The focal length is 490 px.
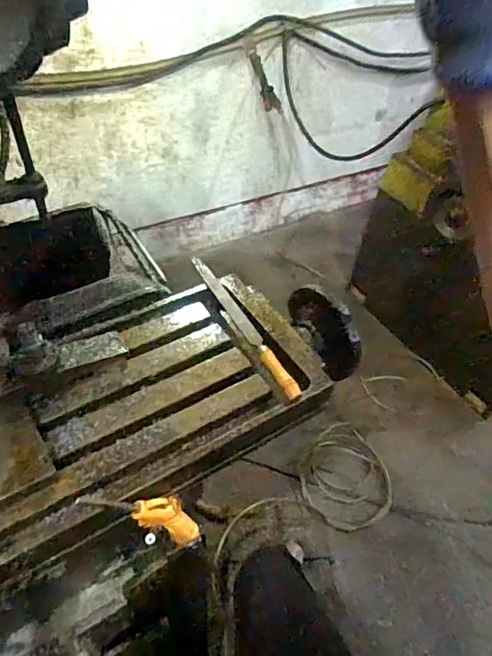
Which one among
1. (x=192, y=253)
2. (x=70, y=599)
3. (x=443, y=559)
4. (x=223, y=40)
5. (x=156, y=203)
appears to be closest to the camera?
(x=70, y=599)

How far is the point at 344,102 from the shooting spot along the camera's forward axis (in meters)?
1.912

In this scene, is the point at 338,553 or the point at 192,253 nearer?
the point at 338,553

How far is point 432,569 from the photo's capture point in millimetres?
1316

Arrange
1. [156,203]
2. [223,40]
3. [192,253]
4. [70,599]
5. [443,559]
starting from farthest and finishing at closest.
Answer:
1. [192,253]
2. [156,203]
3. [223,40]
4. [443,559]
5. [70,599]

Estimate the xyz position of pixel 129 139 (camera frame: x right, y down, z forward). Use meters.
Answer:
(-0.390, -0.628, 1.631)

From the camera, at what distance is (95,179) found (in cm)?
163.3

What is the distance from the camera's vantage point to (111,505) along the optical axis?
471 mm

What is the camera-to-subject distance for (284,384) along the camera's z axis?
0.583 metres

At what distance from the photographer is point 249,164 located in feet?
6.329

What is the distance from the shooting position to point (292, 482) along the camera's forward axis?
56.97 inches

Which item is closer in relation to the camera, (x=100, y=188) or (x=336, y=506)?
(x=336, y=506)

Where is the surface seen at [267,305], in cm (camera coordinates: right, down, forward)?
(3.0, -3.3, 69.7)

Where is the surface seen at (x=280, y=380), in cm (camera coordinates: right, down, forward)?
(4.2, 6.4, 58.9)

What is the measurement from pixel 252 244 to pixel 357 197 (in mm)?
863

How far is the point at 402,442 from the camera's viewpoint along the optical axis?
154.8 centimetres

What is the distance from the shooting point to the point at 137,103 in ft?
5.150

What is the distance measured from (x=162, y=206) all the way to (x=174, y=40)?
55.5 cm

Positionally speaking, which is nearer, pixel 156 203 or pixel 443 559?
pixel 443 559

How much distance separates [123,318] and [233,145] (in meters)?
1.367

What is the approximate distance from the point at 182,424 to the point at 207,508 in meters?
0.869

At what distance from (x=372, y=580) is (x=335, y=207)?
5.779 feet

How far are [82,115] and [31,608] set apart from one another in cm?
134.8
